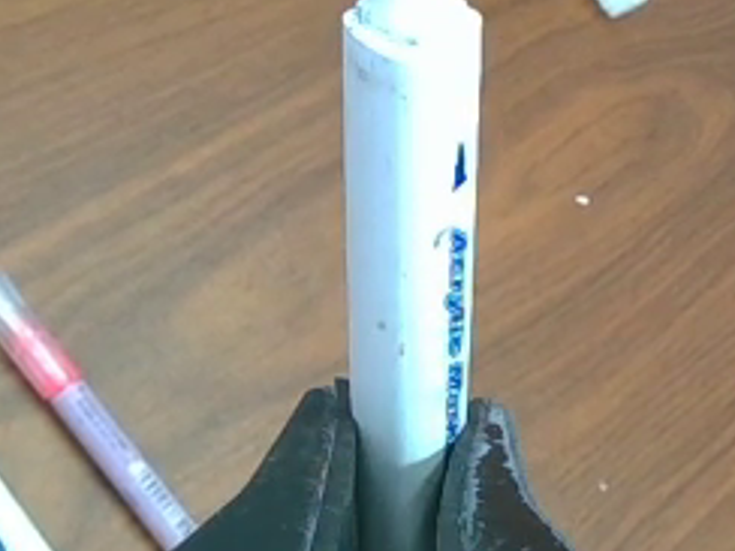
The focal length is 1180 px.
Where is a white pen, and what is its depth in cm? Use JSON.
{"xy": [411, 34], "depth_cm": 10.0}
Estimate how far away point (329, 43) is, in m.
0.428
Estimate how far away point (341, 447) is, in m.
0.122
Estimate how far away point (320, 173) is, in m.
0.405
